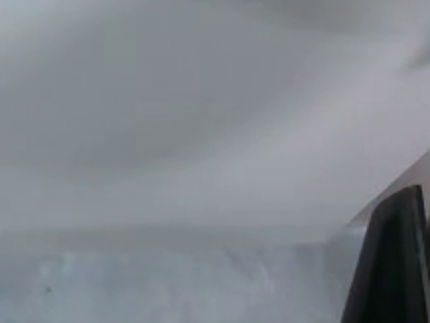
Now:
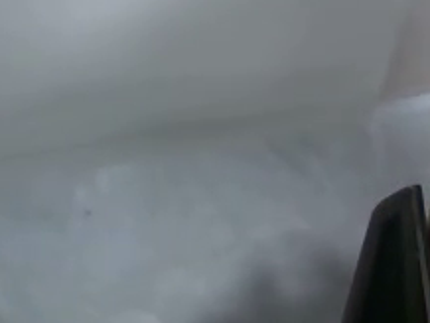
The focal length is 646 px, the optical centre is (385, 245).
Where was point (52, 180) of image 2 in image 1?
[19, 254]
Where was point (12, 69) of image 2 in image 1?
[106, 176]
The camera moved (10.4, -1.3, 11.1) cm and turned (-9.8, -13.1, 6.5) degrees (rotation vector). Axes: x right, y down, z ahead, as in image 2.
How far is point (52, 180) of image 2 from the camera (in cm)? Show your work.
Same point in image 1: (19, 254)
Lens distortion: small
With the camera's turn undone = (19, 254) rotated by (9.8, 13.1, -6.5) degrees = (190, 177)
Disparity in x = 190 − 52 = 138 px
Pixels from centre = 190 − 385 = -195 px
Depth = (focal length × move right − pixels from centre × move ahead) ÷ disparity = (646 × 10.4 − (-195) × 11.1) ÷ 138 = (6718.4 − (-2164.5)) ÷ 138 = 8882.9 ÷ 138 = 64.4 cm
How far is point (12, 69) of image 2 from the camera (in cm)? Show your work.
Same point in image 1: (106, 176)
Lens distortion: small
With the camera's turn undone = (106, 176) rotated by (9.8, 13.1, -6.5) degrees = (251, 93)
Disparity in x = 251 − 12 = 239 px
Pixels from centre = 251 − 385 = -134 px
Depth = (focal length × move right − pixels from centre × move ahead) ÷ disparity = (646 × 10.4 − (-134) × 11.1) ÷ 239 = (6718.4 − (-1487.4)) ÷ 239 = 8205.8 ÷ 239 = 34.3 cm
